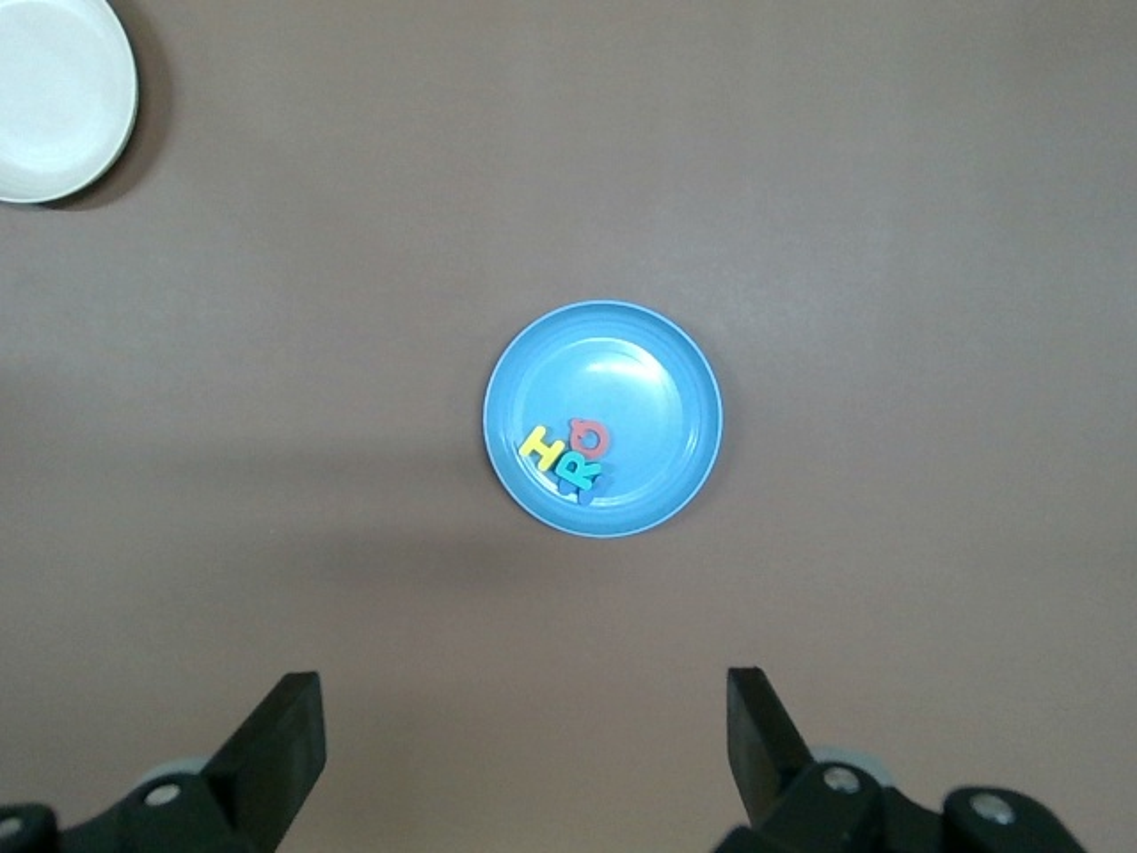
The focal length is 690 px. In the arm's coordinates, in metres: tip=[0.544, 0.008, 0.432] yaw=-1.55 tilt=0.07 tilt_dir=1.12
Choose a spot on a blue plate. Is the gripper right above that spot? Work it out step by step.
Blue plate: at (601, 422)
Spot straight below the gripper: (585, 456)
Gap right in the image ≈ 0.015 m
Gap up in the image ≈ 0.030 m
Image right, in the arm's axes = (cos(yaw), sin(yaw)) = (cos(-1.55), sin(-1.55)) = (0.021, -1.000)
Image up, in the arm's axes = (-sin(yaw), cos(yaw)) = (1.000, 0.021)
Move = gap right × image right + gap up × image up = 0.015 × (0.021, -1.000) + 0.030 × (1.000, 0.021) = (0.030, -0.014) m
Target = tip + move = (0.544, 0.008) + (0.030, -0.014) = (0.574, -0.006) m
Length of the move = √(0.030² + (-0.014)²) = 0.033 m
Lined up (within 0.02 m)? 0.033 ≥ 0.02, so no
